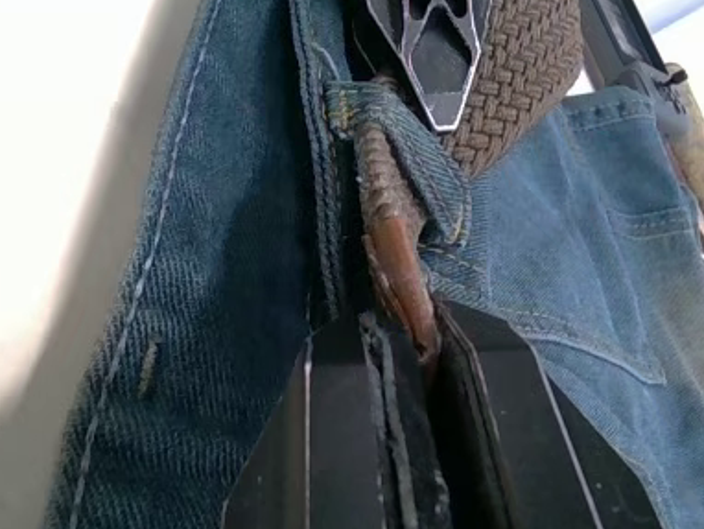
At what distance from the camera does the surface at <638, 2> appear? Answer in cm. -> 72.1 cm
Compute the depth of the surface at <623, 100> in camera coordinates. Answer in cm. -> 37.6 cm
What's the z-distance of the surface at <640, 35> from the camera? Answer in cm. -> 55.7 cm
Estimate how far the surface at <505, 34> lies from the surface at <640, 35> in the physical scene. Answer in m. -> 0.447 m
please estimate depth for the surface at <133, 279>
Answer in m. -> 0.110 m
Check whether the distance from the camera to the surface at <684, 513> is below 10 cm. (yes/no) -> no
